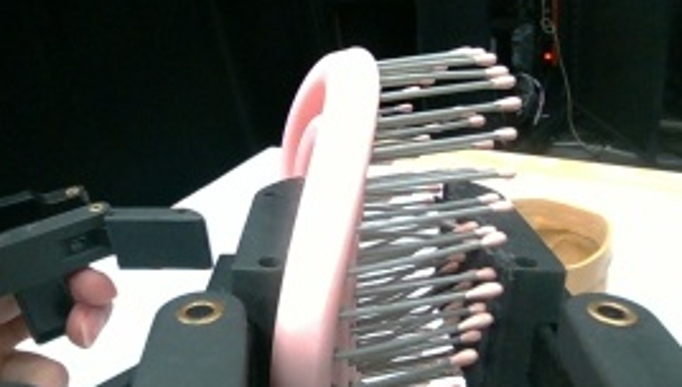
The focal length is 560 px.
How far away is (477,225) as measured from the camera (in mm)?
96

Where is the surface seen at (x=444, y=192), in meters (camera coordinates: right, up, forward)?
(0.020, 0.000, 0.111)

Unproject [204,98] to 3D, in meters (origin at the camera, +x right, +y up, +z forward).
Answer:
(-0.359, 0.250, 1.456)

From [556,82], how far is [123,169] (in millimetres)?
1484

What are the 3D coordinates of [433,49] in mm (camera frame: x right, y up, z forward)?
(250, 388, 1517)

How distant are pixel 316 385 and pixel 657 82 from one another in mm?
1751

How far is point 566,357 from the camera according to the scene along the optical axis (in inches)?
2.91

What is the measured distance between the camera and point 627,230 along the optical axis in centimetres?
41.3

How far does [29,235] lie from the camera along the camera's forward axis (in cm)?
19.8

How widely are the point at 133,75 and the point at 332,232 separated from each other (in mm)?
1344

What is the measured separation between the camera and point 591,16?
177.4 cm

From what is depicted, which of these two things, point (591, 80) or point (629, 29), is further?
point (591, 80)

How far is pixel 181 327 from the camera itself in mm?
70

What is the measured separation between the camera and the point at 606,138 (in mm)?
1833

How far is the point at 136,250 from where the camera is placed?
0.696 feet

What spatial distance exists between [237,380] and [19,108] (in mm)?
1250

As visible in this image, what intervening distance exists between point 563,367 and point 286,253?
0.043 m

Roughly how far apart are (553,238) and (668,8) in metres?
1.454

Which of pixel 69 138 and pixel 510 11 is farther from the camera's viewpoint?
pixel 510 11

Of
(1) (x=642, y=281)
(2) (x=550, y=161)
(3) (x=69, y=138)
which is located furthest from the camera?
(3) (x=69, y=138)

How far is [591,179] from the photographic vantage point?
0.514m

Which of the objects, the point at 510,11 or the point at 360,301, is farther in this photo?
the point at 510,11

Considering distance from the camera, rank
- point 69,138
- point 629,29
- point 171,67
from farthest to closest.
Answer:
point 629,29
point 171,67
point 69,138
